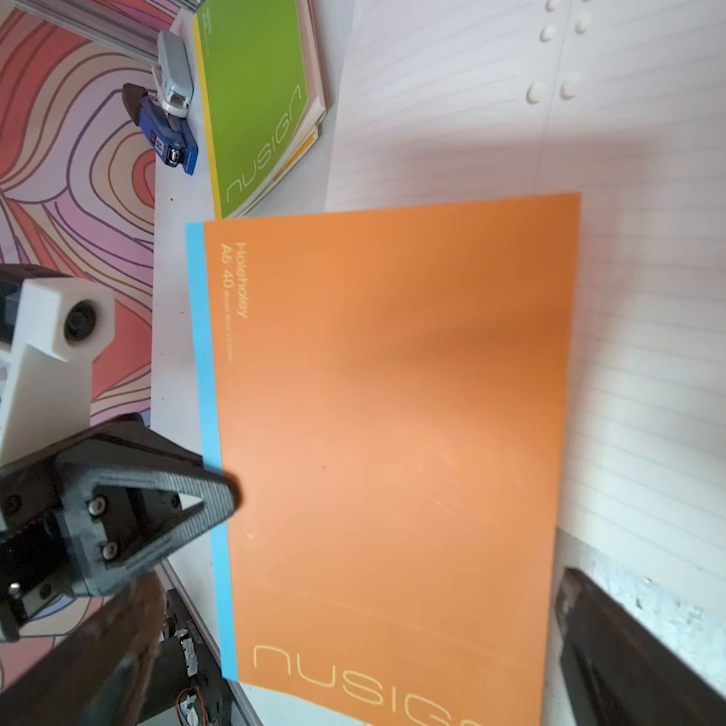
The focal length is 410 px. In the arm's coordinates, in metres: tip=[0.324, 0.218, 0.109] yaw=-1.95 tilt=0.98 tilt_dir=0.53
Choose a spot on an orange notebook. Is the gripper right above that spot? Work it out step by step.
Orange notebook: at (383, 328)
Spot straight below the gripper: (539, 524)
Offset right in the image ≈ -0.043 m
Offset up in the image ≈ 0.068 m
Image right, in the arm's axes = (cos(yaw), sin(yaw)) = (cos(-1.95), sin(-1.95)) = (-0.370, -0.929)
Image up, in the arm's axes = (-sin(yaw), cos(yaw)) = (0.929, -0.370)
Move = offset right × image right + offset up × image up = -0.043 × (-0.370, -0.929) + 0.068 × (0.929, -0.370) = (0.079, 0.015) m
Target = tip + move = (0.324, 0.218) + (0.079, 0.015) = (0.403, 0.233) m
Length of the move = √(0.079² + 0.015²) = 0.080 m
Lined up (within 0.02 m)? 0.080 ≥ 0.02, so no
